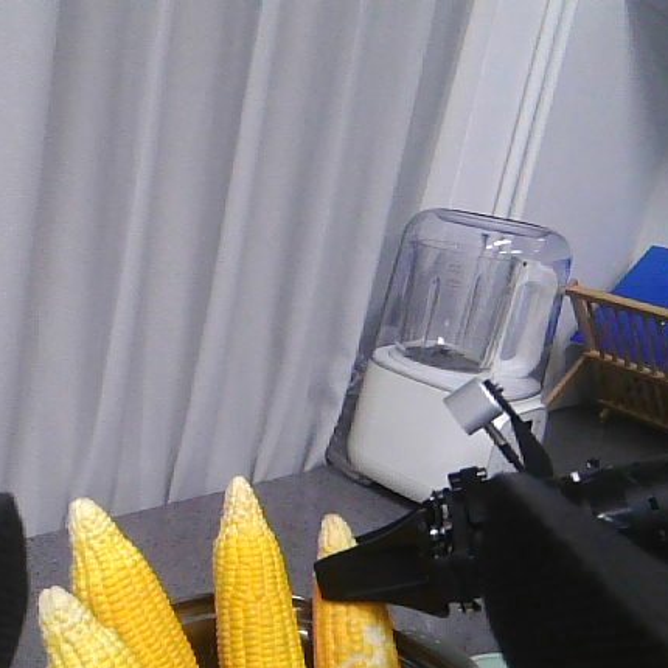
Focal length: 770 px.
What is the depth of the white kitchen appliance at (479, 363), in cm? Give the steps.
Physical span ~ 21.6 cm
Endpoints: (378, 337), (542, 380)
Apparent span = sqrt((542 - 378)**2 + (380 - 337)**2) = 170 px
Depth = focal length * physical span / apparent span = 770 * 21.6 / 170 = 97.8 cm
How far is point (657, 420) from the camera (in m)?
1.408
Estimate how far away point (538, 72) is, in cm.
107.4
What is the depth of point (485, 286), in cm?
94.8
